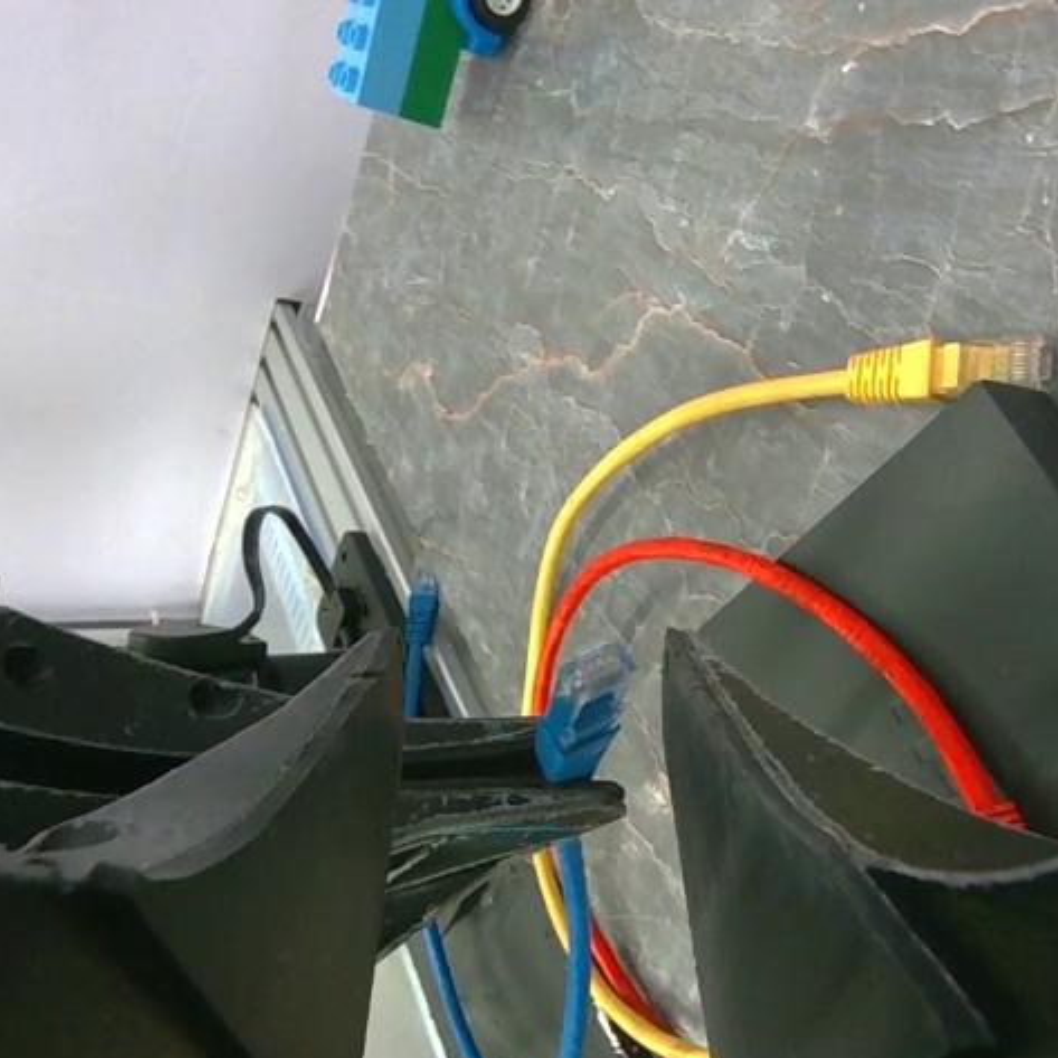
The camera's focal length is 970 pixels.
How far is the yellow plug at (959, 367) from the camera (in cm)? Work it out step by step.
Actual size ≈ 4.3 cm
Endpoints: (849, 374), (1050, 362)
Size in pixels = √((1050 - 849)² + (374 - 362)²) = 201 px
Distance from the camera = focal length × actual size / size in pixels = 970 × 4.3 / 201 = 20.8 cm
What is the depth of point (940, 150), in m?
0.226
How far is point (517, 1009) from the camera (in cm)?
36.7
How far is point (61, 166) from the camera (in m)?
0.525
